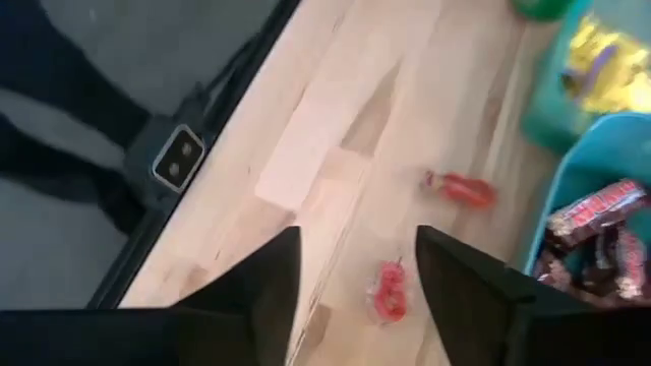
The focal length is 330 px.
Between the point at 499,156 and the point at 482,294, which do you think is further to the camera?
the point at 499,156

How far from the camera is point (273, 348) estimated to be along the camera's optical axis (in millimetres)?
72

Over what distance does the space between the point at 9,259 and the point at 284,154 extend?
241mm

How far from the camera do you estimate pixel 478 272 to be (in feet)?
0.233

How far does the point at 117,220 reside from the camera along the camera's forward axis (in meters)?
0.276

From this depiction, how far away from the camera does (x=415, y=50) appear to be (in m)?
0.331

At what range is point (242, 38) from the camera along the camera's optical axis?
335 mm

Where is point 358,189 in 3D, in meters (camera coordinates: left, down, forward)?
(-0.023, 0.005, 0.282)

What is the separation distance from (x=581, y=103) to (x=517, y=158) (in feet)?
0.205

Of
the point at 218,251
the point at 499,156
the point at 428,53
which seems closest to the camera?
the point at 218,251

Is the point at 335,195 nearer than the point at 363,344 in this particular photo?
No

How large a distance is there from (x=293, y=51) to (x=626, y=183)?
0.998 ft

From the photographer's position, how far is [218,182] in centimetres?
28.3

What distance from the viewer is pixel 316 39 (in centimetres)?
33.5

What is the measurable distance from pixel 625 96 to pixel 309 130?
0.252 m

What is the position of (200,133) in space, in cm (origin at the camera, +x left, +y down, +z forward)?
(10.9, -4.1, 27.3)

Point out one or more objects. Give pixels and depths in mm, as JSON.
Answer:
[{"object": "small red-tinted wrapped candy", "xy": [389, 290], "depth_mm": 256}]

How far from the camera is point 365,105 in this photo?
12.18 inches
